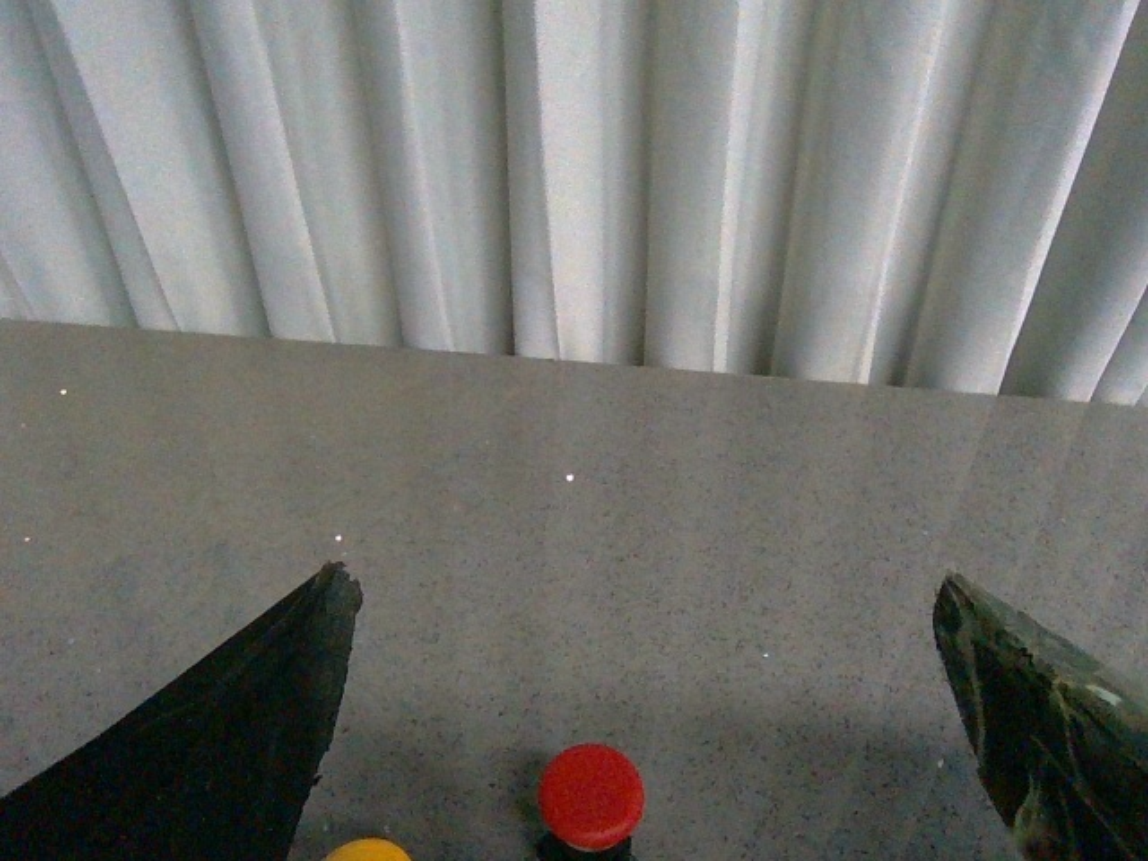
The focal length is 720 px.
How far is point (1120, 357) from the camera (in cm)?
64.9
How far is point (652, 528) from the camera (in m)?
0.50
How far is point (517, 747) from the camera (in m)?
0.35
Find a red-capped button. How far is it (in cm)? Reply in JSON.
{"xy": [592, 797], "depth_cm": 25.3}
